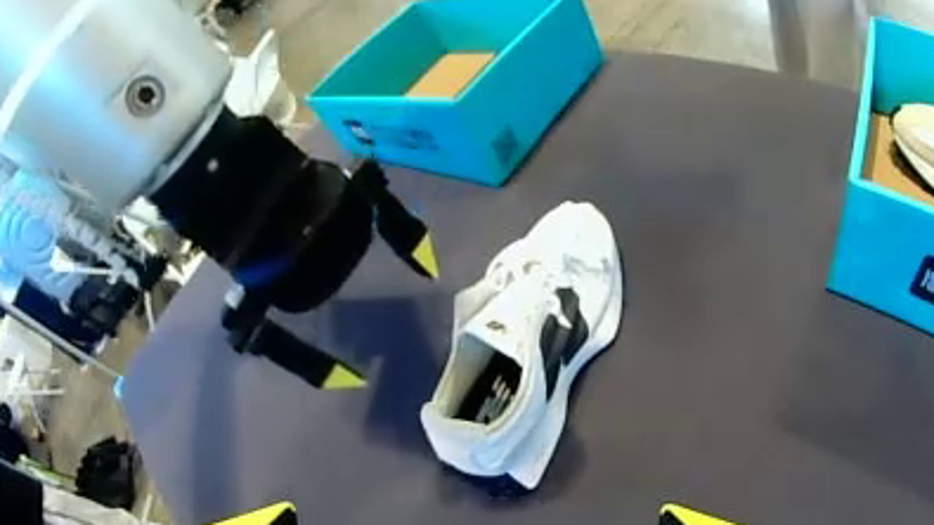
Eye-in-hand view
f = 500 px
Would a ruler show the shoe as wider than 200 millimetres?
No.
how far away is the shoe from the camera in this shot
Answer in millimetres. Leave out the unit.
380
